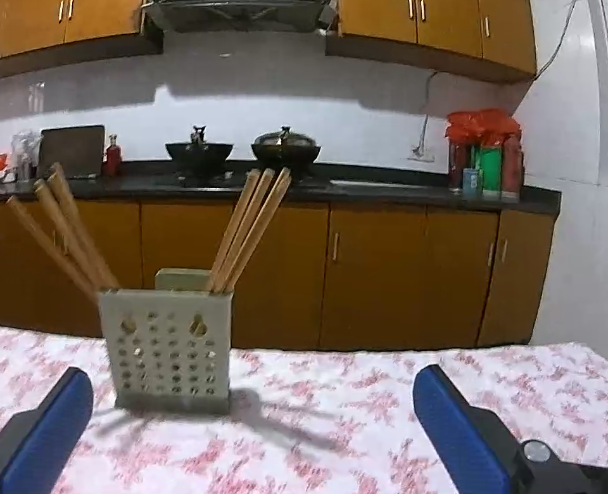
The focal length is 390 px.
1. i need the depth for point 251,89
Somewhere near 1947 millimeters.
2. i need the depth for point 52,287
Somewhere near 1488 millimeters.
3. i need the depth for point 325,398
Somewhere near 438 millimeters.
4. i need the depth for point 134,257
Somewhere near 1501 millimeters.
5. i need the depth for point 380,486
Somewhere near 298 millimeters.
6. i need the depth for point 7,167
Somewhere near 1789 millimeters.
